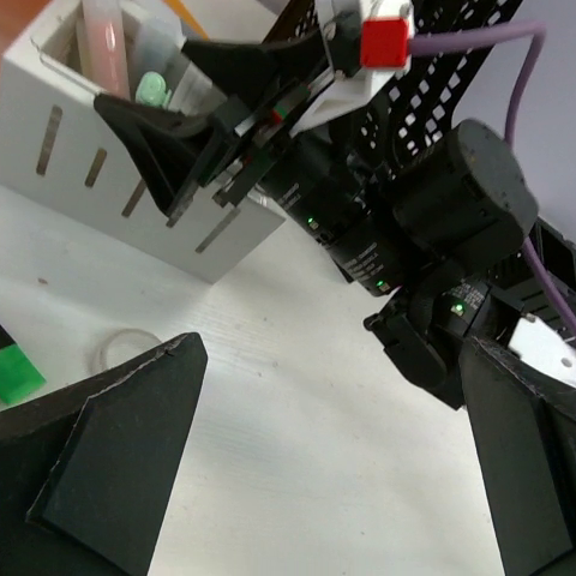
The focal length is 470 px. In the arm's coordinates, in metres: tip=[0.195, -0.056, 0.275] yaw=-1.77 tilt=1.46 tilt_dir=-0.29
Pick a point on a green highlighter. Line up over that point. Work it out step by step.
Green highlighter: pixel (3, 366)
Spot straight below the gripper: (97, 467)
Offset right in the picture: about -0.075 m
Offset up in the picture: about 0.049 m
Picture right, in the arm's axes = (cos(yaw), sin(yaw)) = (cos(-1.77), sin(-1.77)) = (-0.198, -0.980)
Picture up, in the arm's axes = (-sin(yaw), cos(yaw)) = (0.980, -0.198)
Move = offset right * picture right + offset up * picture up = -0.075 * (-0.198, -0.980) + 0.049 * (0.980, -0.198) = (0.063, 0.064) m
New position = tip + move = (0.195, -0.056) + (0.063, 0.064) = (0.258, 0.008) m
Distance to move = sqrt(0.063^2 + 0.064^2) = 0.090 m
Lined up to begin with (within 0.02 m)? 0.090 >= 0.02, so no
